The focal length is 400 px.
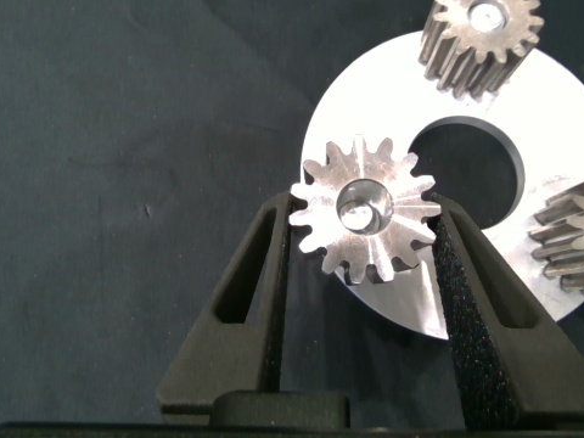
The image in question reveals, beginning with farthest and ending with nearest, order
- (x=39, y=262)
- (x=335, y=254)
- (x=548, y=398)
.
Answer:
(x=39, y=262) > (x=335, y=254) > (x=548, y=398)

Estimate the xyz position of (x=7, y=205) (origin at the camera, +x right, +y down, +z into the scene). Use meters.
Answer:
(-0.122, -0.006, 0.181)

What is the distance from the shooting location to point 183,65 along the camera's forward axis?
19.1cm

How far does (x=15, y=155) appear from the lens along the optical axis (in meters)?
0.19

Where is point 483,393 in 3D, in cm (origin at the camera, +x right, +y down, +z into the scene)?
(3.8, 3.5, 7.5)

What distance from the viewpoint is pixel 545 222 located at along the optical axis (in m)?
0.15

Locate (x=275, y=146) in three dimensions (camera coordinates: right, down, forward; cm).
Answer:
(-0.7, -3.3, 17.9)

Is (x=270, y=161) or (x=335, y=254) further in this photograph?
(x=270, y=161)

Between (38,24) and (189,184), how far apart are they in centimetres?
11.5

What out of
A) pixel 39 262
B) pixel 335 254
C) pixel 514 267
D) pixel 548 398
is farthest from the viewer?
pixel 39 262

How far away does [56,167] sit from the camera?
18.3 centimetres

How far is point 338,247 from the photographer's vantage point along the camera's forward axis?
102mm

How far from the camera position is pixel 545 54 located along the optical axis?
180 millimetres

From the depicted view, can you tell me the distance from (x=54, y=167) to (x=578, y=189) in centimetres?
21.7

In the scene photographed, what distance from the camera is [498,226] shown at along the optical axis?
15.3 cm

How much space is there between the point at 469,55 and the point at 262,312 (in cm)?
13.3

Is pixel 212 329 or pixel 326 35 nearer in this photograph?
pixel 212 329

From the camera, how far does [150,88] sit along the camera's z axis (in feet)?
0.62

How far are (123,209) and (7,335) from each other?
0.07 meters

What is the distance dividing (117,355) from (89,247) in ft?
0.15

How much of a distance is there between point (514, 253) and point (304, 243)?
9.8cm

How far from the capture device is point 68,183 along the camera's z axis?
18.1 cm

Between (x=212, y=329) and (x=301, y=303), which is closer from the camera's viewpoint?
(x=212, y=329)
